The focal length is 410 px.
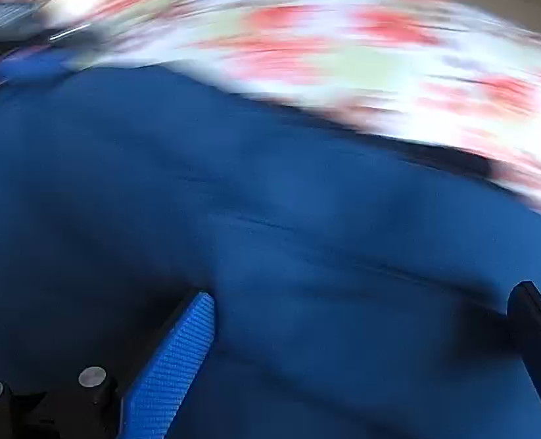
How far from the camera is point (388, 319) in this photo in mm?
119

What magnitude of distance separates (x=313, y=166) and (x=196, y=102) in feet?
0.233

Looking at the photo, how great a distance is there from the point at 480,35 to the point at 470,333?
0.311 m

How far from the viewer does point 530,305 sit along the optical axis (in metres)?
0.090

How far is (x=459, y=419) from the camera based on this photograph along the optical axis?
9.9 centimetres

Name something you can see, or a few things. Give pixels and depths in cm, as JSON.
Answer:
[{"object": "jacket", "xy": [234, 178], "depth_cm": 15.2}]

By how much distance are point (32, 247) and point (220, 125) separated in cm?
9.7

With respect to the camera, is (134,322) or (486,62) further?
(486,62)

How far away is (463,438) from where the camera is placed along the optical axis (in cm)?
9.6

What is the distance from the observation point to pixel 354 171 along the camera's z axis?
145mm

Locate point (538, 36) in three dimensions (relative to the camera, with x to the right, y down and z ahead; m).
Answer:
(0.262, -0.186, 0.312)

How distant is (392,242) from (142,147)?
11.1 cm

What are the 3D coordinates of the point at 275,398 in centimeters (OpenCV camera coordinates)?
(-0.1, 5.3, 11.3)

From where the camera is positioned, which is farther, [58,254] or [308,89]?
[308,89]

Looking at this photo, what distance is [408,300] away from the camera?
0.121m

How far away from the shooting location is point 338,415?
108 millimetres

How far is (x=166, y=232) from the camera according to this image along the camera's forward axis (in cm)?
14.5
